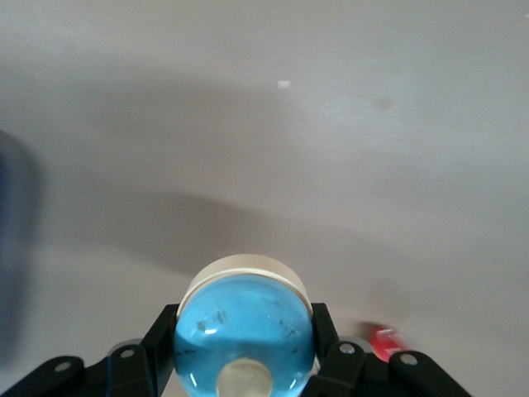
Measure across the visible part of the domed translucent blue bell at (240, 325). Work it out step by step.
Actual size ≈ 5.2 cm
Endpoints: (177, 325), (312, 325)
Size in pixels = 312 - 177 = 135 px
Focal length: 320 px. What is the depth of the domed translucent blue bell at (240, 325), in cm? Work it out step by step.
Depth = focal length × actual size / size in pixels = 320 × 5.2 / 135 = 12.3 cm
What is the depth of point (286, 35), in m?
0.208
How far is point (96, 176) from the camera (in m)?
0.231
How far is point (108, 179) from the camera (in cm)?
23.2
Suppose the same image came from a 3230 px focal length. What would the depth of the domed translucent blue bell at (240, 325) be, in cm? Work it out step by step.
Depth = focal length × actual size / size in pixels = 3230 × 5.2 / 135 = 124.4 cm
